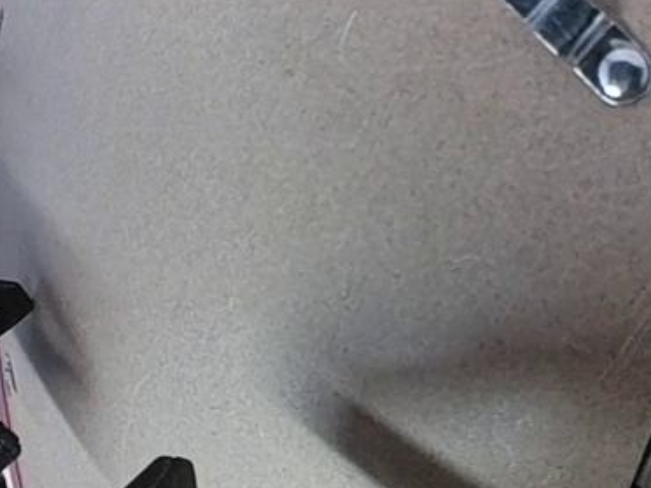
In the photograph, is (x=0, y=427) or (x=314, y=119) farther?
(x=0, y=427)

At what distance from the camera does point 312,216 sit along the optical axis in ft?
0.356

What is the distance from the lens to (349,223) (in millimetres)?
103

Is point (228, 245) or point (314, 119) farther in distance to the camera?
point (228, 245)

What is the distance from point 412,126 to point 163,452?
129 millimetres

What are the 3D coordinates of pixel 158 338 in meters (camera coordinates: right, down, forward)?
(-0.046, 0.026, 0.159)

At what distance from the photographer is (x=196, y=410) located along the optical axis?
149 millimetres

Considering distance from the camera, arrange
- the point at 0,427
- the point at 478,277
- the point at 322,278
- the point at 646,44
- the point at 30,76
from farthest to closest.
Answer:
the point at 30,76
the point at 0,427
the point at 322,278
the point at 478,277
the point at 646,44

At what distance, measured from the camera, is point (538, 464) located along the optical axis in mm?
83

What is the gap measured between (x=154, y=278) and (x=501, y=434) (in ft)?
0.333

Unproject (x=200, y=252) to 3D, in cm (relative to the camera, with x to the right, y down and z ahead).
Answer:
(-2.9, 0.2, 13.7)

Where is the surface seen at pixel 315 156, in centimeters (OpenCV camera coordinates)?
(-0.2, -1.6, 10.6)

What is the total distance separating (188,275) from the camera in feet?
0.468

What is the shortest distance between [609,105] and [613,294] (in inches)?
0.99

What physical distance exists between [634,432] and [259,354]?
78mm

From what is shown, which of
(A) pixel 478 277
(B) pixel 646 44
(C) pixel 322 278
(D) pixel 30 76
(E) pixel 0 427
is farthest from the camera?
(D) pixel 30 76

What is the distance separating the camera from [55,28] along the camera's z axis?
0.193 meters

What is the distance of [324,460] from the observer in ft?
0.381

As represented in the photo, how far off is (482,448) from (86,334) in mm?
154

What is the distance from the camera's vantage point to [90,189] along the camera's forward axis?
0.181m

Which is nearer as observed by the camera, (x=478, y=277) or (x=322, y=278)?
(x=478, y=277)

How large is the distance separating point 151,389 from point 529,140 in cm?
13.1

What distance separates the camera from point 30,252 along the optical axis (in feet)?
0.773
